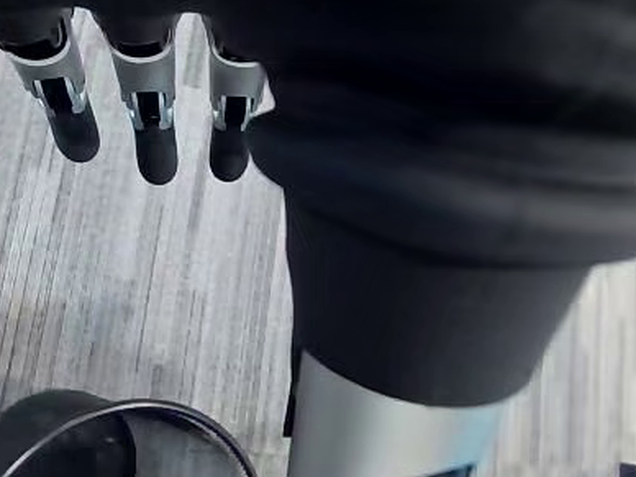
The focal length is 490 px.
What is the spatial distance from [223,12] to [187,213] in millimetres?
514

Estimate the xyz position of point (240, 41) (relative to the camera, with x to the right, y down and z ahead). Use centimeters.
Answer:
(-1.1, -2.7, 6.7)

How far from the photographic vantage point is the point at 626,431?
3.521ft

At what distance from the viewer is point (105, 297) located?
0.51 metres

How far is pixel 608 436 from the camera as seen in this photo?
3.396ft

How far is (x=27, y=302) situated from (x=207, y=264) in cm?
19.4

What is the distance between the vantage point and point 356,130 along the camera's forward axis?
0.06 metres

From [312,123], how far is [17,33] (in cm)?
7.2

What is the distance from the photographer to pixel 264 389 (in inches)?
23.71

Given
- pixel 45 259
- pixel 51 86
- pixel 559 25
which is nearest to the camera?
pixel 559 25

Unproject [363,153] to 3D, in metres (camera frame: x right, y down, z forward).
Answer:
(0.005, -0.010, 0.061)

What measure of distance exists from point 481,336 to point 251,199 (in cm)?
55.4

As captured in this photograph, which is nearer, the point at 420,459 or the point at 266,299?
the point at 420,459

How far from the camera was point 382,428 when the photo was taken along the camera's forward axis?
0.07 meters

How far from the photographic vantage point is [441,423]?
75 millimetres

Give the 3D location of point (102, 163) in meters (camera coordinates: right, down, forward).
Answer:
(-0.233, -0.082, 0.514)

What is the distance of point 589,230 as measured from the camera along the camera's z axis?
0.204 feet

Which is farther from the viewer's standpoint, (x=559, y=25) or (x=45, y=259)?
(x=45, y=259)

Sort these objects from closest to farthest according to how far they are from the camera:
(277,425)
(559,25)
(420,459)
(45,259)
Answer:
(559,25) → (420,459) → (45,259) → (277,425)

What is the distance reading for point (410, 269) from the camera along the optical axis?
6.4 cm

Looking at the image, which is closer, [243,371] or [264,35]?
[264,35]

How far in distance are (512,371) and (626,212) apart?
0.03m
